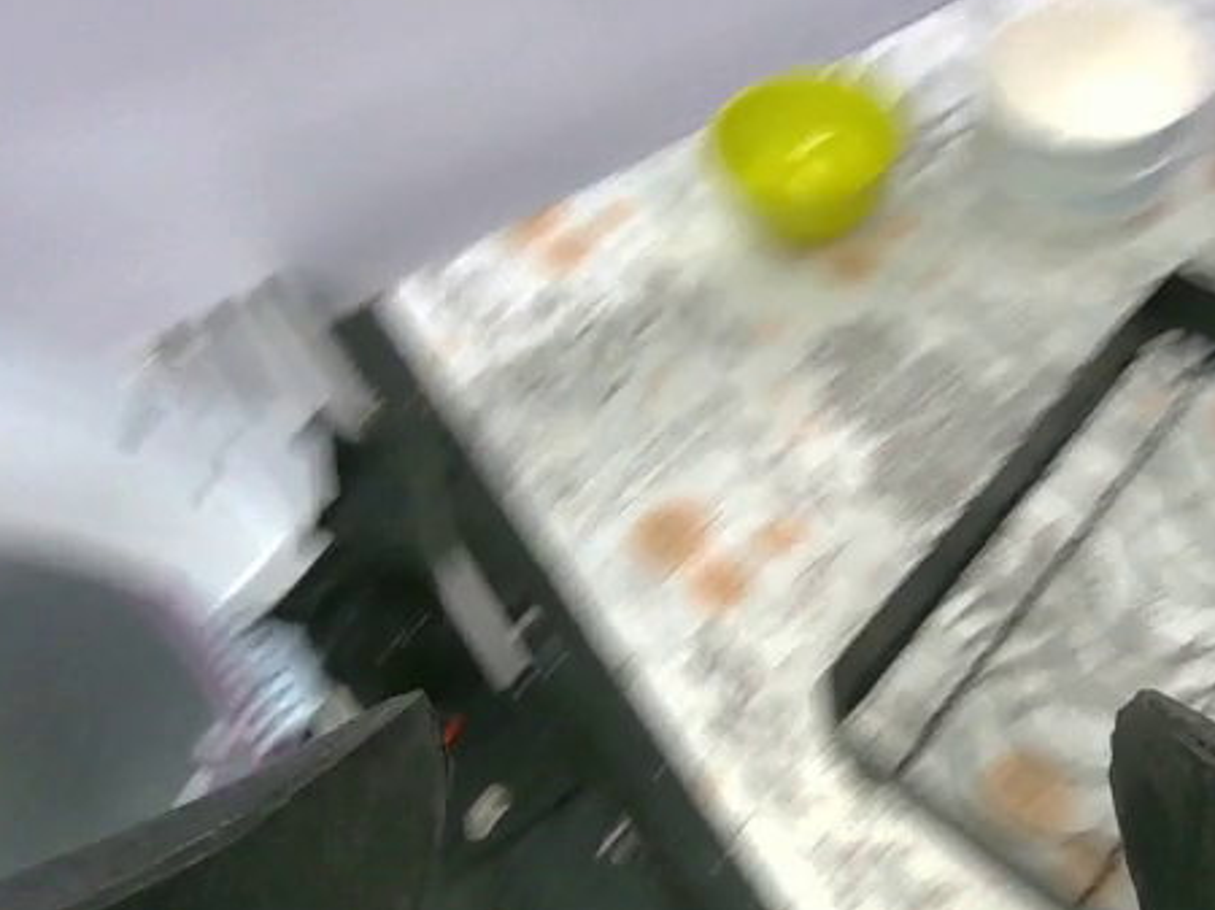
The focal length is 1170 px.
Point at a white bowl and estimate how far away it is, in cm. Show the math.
Pixel: (1100, 68)
Edges: (990, 49), (1197, 112)
Span in pixels = √((1197 − 990)² + (112 − 49)²) = 216 px
True span ≈ 11.4 cm
Distance = focal length × true span ÷ span in pixels = 1170 × 11.4 ÷ 216 = 61.8 cm
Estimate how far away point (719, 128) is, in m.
0.67
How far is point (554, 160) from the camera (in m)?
0.77
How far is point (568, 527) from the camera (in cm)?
60.1
